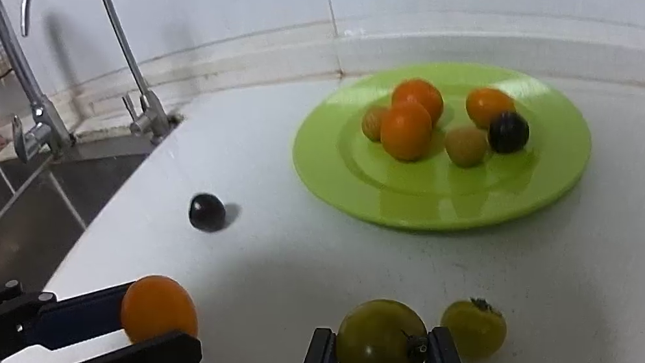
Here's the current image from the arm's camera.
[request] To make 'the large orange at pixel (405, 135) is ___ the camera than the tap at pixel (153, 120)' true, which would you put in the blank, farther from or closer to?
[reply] Closer to
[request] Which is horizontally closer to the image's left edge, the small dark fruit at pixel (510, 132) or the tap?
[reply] The tap
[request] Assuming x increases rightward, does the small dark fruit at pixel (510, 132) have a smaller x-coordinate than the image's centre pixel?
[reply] No
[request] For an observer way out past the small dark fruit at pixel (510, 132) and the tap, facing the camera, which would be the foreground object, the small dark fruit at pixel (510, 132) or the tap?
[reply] The tap
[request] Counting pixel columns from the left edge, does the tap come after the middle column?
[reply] No
